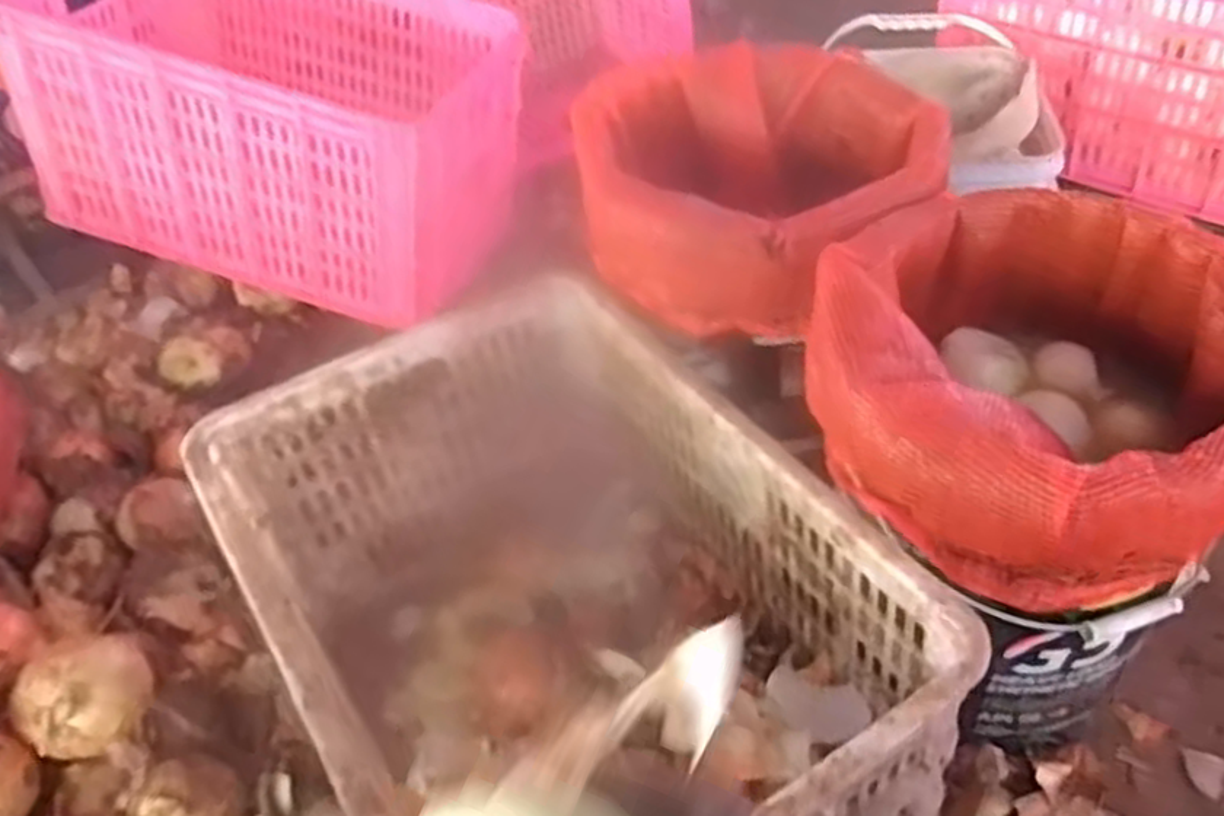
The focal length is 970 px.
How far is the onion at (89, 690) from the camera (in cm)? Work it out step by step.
Endpoints: (9, 697), (153, 697)
Real span ≈ 11.8 cm
Span in the image = 153 - 9 = 144 px
Distance from the camera = focal length * real span / span in the image = 970 * 11.8 / 144 = 79.5 cm
